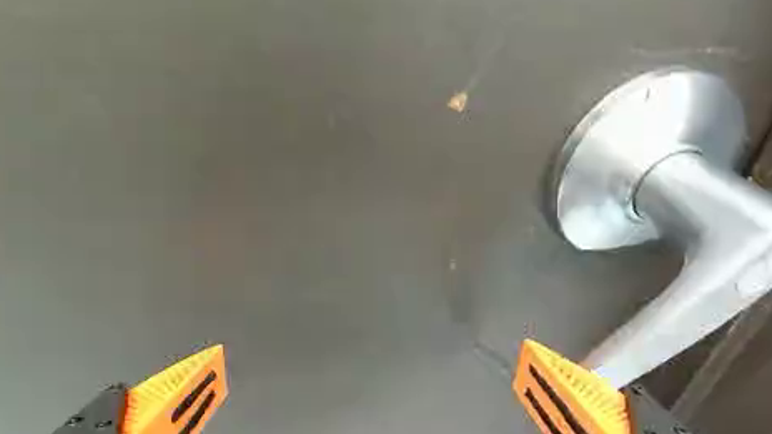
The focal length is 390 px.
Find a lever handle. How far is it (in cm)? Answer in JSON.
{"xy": [717, 223], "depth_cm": 13.5}
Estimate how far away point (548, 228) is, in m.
0.190
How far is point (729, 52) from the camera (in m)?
0.153
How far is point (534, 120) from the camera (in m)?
0.158
